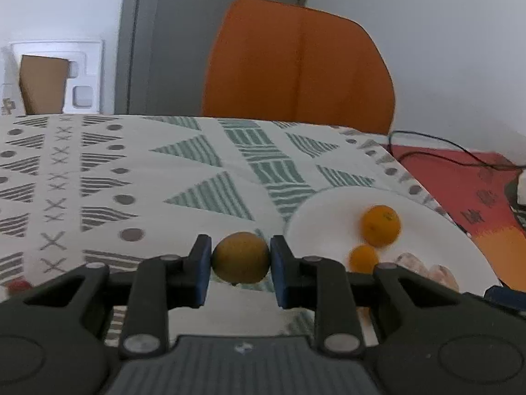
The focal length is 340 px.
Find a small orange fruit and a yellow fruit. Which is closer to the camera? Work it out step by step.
Small orange fruit: pixel (379, 221), depth ≈ 28.1 cm
Yellow fruit: pixel (239, 258), depth ≈ 13.2 cm
Depths: 13.2 < 28.1
Closer to the camera: yellow fruit
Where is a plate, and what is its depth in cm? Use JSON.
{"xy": [323, 228], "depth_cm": 27.6}
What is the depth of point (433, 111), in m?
0.913
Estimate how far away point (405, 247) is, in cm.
29.0
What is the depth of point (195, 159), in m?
0.362
